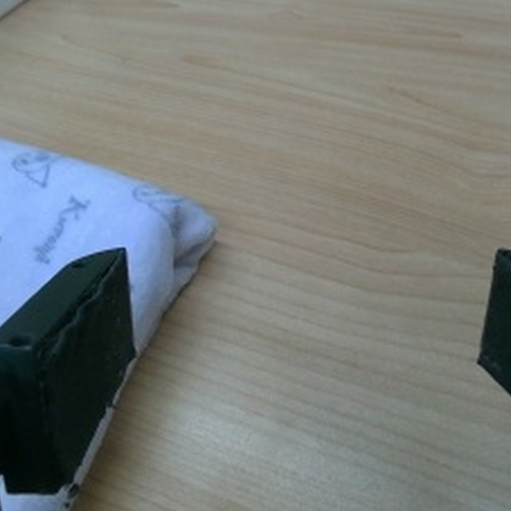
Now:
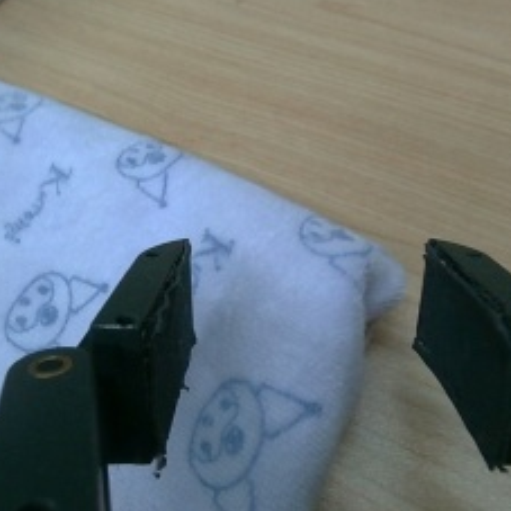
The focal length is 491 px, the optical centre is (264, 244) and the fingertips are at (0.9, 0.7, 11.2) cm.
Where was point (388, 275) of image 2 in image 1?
[196, 218]
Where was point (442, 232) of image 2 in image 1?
[256, 203]
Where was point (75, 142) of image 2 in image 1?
out of view
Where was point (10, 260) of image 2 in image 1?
out of view
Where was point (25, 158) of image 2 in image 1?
out of view
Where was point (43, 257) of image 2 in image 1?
out of view
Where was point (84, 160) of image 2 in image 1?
out of view
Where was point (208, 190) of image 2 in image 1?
[76, 174]
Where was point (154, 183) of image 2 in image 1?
[39, 173]
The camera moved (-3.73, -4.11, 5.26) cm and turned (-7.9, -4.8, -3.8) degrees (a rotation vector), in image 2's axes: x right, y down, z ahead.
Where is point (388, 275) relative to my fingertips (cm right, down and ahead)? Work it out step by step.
In image 1: (196, 218)
Lens distortion: small
With the camera's turn undone = (196, 218) rotated by (7.9, 4.8, 3.8) degrees = (241, 147)
Disparity in x = 241 - 388 = -147 px
Pixels from centre = 241 - 264 = -23 px
Depth = (focal length * move right - pixels from centre * move ahead) / disparity = (491 * (-3.73) - (-23) * 5.26) / (-147) = (-1831.43 - (-120.98)) / (-147) = -1710.45 / (-147) = 11.6 cm
Right of the camera = (x - centre x) * depth / focal length = (388 - 264) * 11.6 / 491 = 2.9 cm
Down from the camera = (y - centre y) * depth / focal length = (275 - 244) * 11.6 / 491 = 0.7 cm
From the fingertips = (right, down, depth) - fingertips = (2.9, 0.7, 11.6) - (0.9, 0.7, 11.2) = (2.0, 0.0, 0.4) cm
Between the fingers? maybe
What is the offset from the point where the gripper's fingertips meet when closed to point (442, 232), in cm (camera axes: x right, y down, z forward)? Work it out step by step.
In image 1: (256, 203)
Lens distortion: small
With the camera's turn undone = (256, 203) rotated by (7.9, 4.8, 3.8) degrees = (303, 134)
Disparity in x = 303 - 442 = -139 px
Pixels from centre = 303 - 264 = 39 px
Depth = (focal length * move right - pixels from centre * move ahead) / disparity = (491 * (-3.73) - 39 * 5.26) / (-139) = (-1831.43 - 205.14) / (-139) = -2036.57 / (-139) = 14.7 cm
Right of the camera = (x - centre x) * depth / focal length = (442 - 264) * 14.7 / 491 = 5.3 cm
Down from the camera = (y - centre y) * depth / focal length = (232 - 244) * 14.7 / 491 = -0.4 cm
From the fingertips = (right, down, depth) - fingertips = (5.3, -0.4, 14.7) - (0.9, 0.7, 11.2) = (4.4, -1.1, 3.5) cm
Between the fingers? no
